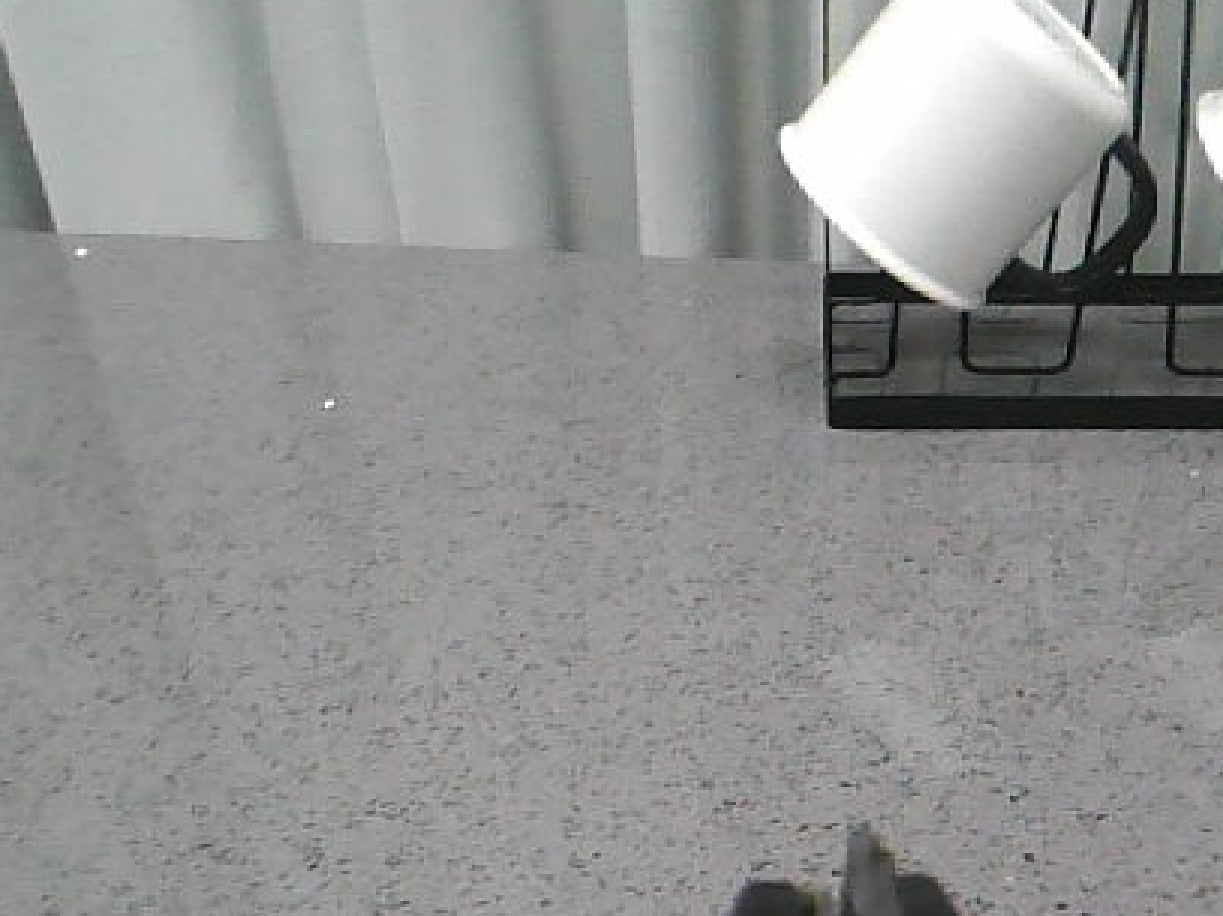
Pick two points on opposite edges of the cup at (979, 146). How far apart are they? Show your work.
Actual size ≈ 12.3 cm
Edges: (856, 44), (1122, 265)
Size in pixels = √((1122 - 856)² + (265 - 44)²) = 346 px
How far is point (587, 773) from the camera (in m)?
0.40
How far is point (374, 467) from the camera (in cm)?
54.3
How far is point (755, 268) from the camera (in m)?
0.71
